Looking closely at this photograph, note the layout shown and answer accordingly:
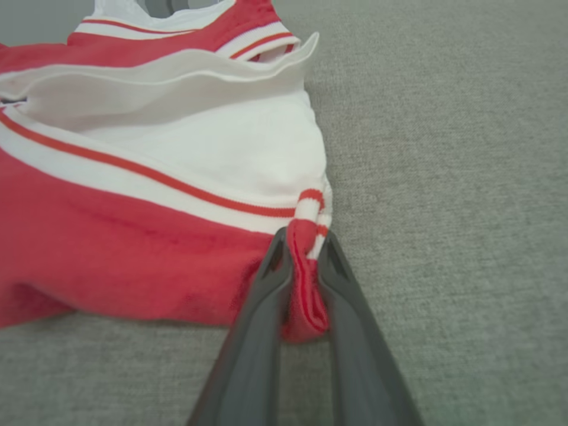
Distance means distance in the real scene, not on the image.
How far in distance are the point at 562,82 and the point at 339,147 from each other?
0.123 meters

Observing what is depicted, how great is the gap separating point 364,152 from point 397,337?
2.87 inches

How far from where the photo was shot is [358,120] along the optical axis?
0.134 metres

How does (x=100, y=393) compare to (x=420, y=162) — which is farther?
(x=420, y=162)

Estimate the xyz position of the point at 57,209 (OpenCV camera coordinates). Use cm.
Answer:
(-7.8, -0.1, 10.1)

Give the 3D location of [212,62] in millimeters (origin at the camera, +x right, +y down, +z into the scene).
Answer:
(-30, -64, 125)

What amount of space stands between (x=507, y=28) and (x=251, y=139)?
0.632 ft

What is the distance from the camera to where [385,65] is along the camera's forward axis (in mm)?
160

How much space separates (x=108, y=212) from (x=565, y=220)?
0.510 ft

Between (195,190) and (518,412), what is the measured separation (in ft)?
0.368

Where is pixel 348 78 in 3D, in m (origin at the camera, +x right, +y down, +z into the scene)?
(0.035, -0.073, 0.156)

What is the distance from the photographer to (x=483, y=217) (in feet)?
0.321

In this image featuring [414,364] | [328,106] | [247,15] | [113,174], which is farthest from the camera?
[247,15]

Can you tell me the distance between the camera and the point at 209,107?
5.06 inches

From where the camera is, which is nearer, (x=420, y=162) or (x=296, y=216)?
(x=296, y=216)

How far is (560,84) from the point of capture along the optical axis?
136 mm

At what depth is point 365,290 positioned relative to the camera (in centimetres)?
8.8

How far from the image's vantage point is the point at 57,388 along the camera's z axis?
8.5 cm

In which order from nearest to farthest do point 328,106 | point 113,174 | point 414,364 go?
1. point 414,364
2. point 113,174
3. point 328,106

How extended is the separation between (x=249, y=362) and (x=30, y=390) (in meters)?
0.076

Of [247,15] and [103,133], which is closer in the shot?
[103,133]

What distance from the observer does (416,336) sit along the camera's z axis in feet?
0.260

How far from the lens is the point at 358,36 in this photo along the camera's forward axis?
18.7cm
